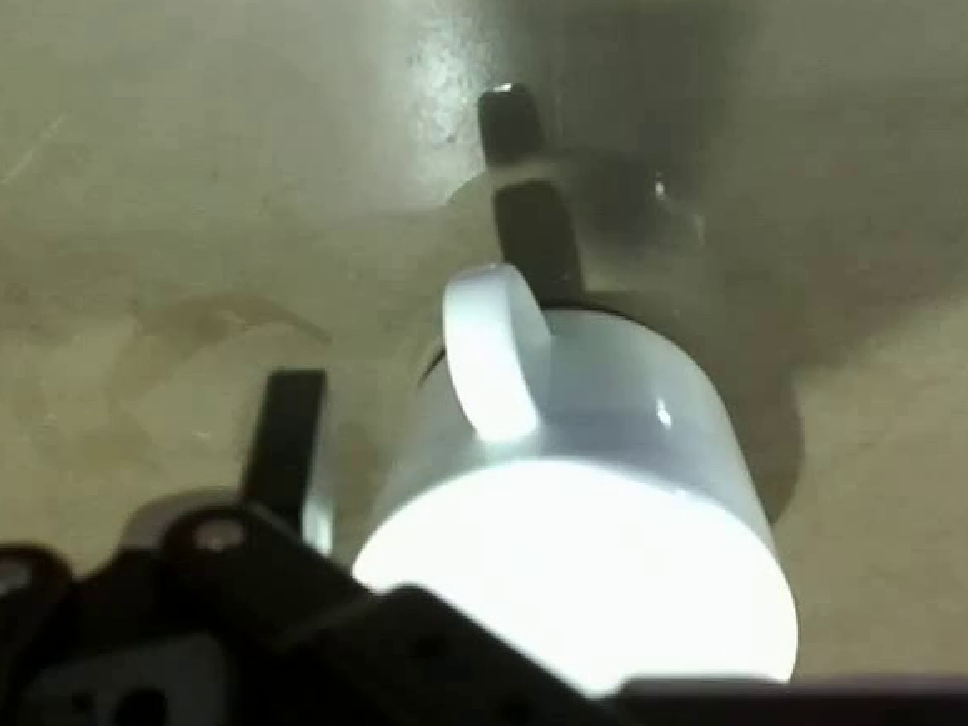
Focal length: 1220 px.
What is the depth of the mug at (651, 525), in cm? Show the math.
Actual size ~ 8.2 cm
Edges: (413, 418), (788, 587)
Apparent size = sqrt((788 - 413)**2 + (587 - 418)**2) = 411 px
Depth = focal length * actual size / apparent size = 1220 * 8.2 / 411 = 24.3 cm
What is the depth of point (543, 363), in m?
0.255
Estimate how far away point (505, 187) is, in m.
0.272
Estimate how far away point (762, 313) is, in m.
0.283
